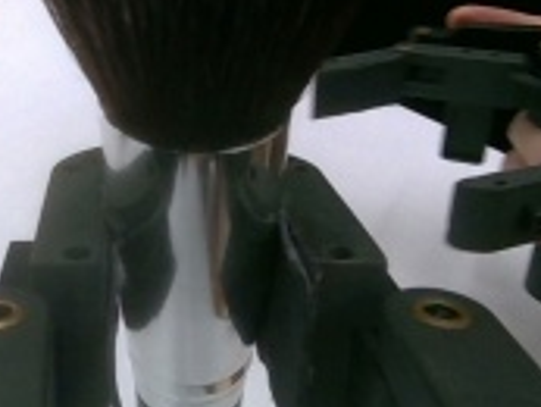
[request] depth of point (414,302)
Answer in metres. Digits only.
[reply] 0.079
[request] What's the straight distance from point (48,364) over to point (289,208)? Answer in metres. Digits only.
[reply] 0.040
[request] Am I right that point (289,208) is closer to the camera than point (426,396), or not? Reply YES or NO.
[reply] NO
[request] distance from camera to point (304,261)? Answer in metres. Digits only.
[reply] 0.082
[request] Check: point (48,364) nearer than 0.1 m to camera? Reply YES or NO.
[reply] YES
[request] From the camera, how far is point (279,242)? Answer in metres. Digits only.
[reply] 0.089
